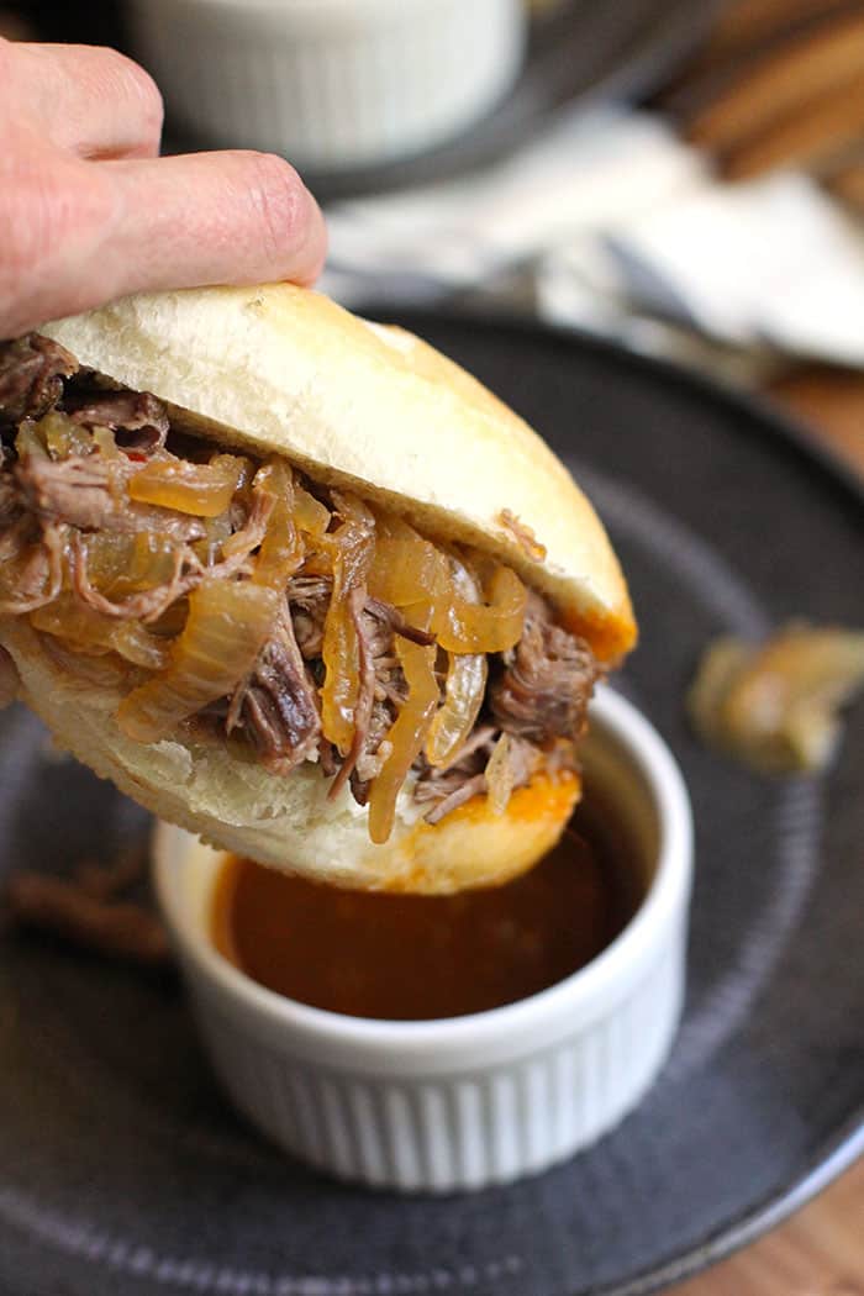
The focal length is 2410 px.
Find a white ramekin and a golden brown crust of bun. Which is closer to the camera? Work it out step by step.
White ramekin: at (474, 1058), depth ≈ 40.9 cm
Golden brown crust of bun: at (364, 423), depth ≈ 35.6 cm
Compare the depths: 35.6 < 40.9
Answer: golden brown crust of bun
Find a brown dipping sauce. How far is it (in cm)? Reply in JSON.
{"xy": [430, 932], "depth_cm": 43.9}
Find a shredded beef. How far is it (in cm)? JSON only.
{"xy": [95, 498], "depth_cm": 34.4}
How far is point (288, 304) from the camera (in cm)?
36.2
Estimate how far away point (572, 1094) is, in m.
0.428
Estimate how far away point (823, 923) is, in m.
0.471
